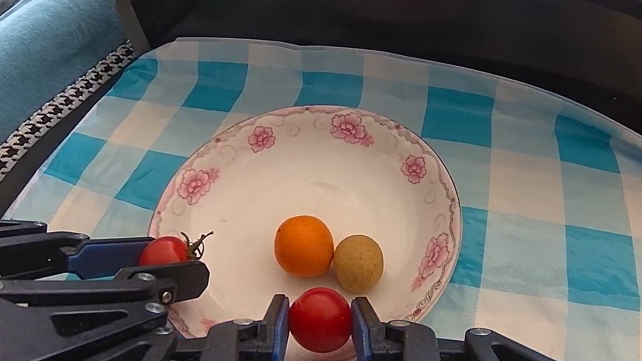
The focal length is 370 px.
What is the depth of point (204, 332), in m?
0.176
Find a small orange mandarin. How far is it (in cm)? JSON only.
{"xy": [303, 240], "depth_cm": 19.3}
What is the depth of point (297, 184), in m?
0.248
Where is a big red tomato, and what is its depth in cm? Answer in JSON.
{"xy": [320, 319], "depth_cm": 13.1}
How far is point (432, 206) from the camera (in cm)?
20.5
